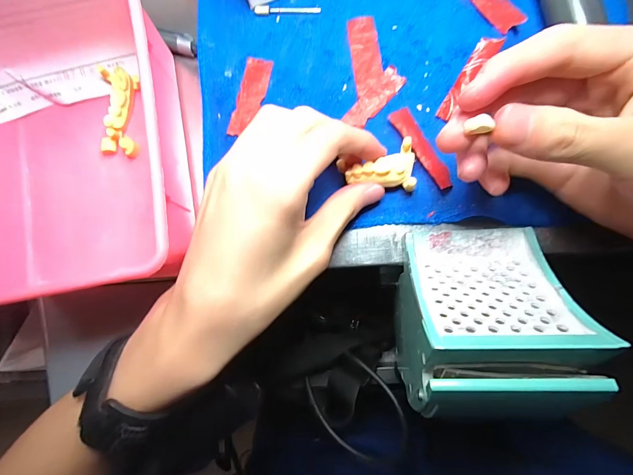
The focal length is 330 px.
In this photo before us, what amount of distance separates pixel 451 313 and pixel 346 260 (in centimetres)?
7.5

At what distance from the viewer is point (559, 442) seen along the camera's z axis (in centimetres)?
25.4

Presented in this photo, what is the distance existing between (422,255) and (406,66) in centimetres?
12.8

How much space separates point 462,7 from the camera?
227 millimetres

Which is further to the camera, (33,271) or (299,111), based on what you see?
(33,271)

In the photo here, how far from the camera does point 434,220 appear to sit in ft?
0.706

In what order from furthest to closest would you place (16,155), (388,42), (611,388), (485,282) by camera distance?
(16,155)
(388,42)
(485,282)
(611,388)

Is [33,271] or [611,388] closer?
[611,388]

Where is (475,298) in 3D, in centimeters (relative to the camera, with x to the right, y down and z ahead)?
(8.4, 3.2, 17.7)

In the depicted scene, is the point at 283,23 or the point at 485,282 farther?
the point at 283,23

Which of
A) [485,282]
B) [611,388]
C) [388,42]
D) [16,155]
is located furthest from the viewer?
[16,155]

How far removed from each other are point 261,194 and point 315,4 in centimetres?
17.6

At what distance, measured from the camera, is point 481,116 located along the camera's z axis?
136mm

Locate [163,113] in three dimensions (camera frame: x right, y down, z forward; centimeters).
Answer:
(-10.4, -8.4, 22.7)

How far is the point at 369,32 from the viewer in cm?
23.3

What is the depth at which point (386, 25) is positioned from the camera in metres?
0.232

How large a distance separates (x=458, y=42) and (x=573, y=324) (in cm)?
18.6

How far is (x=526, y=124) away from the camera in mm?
134

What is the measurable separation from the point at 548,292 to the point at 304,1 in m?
0.248

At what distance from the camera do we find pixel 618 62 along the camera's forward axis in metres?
0.135

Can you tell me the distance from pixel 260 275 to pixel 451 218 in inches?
5.01

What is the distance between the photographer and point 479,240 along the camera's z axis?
20.3cm

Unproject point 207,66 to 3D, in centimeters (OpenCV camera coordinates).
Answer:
(-7.7, -12.1, 23.8)
